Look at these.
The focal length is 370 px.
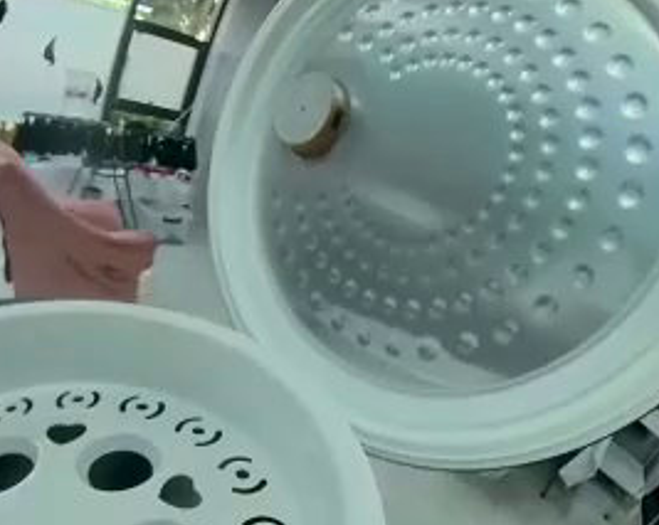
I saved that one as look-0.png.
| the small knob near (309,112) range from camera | 7.6 inches |
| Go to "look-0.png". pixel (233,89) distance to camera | 8.9 inches |
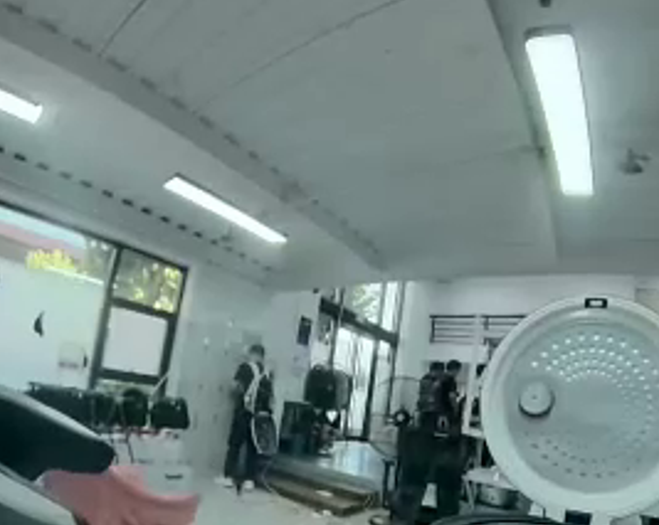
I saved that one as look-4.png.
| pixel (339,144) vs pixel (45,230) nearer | pixel (339,144) |
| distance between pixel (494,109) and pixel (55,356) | 171.4 inches |
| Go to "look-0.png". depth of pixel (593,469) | 55.7 inches |
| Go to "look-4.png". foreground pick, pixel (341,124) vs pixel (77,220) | pixel (341,124) |
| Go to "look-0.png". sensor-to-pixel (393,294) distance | 6.6 inches |
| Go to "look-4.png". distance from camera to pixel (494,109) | 83.6 inches |
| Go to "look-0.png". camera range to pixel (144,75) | 148.0 inches |
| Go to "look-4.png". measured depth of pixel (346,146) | 109.5 inches |
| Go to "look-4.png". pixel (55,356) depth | 131.7 inches |
